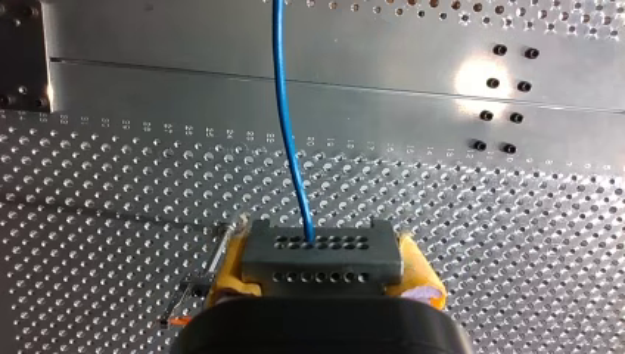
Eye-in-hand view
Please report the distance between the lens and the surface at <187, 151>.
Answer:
442 millimeters
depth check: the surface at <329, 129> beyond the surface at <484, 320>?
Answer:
No
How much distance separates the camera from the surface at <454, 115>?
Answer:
432 millimeters
